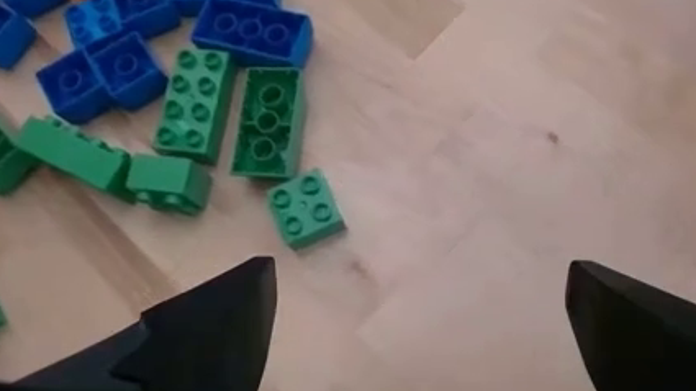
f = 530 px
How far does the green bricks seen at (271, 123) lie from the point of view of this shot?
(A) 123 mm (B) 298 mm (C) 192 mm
B
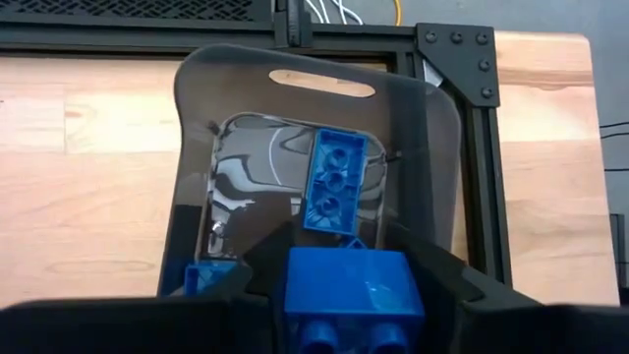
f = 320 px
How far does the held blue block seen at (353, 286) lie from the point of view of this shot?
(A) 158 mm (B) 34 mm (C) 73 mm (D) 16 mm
C
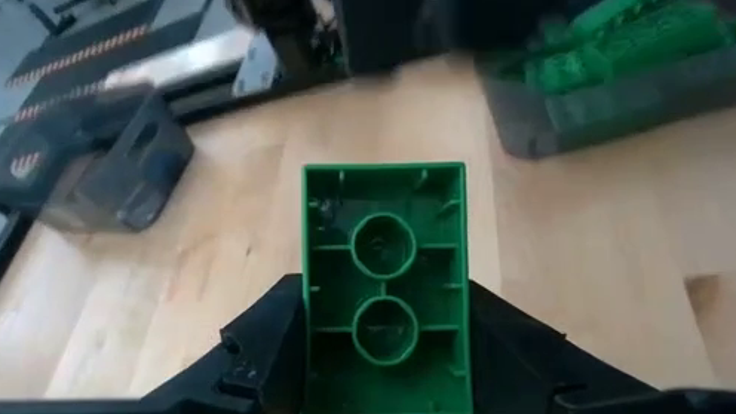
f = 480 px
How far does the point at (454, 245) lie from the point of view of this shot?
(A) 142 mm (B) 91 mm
B
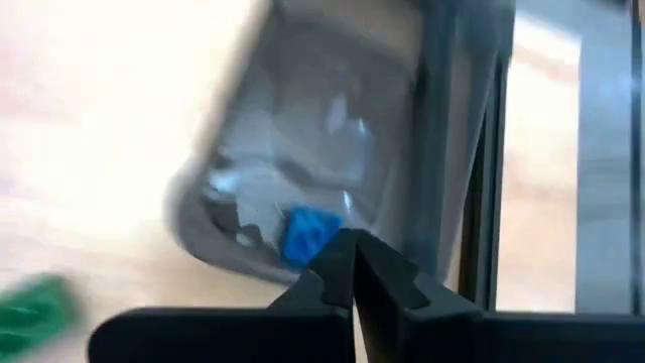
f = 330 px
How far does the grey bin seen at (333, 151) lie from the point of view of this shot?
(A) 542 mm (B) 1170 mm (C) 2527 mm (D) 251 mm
D
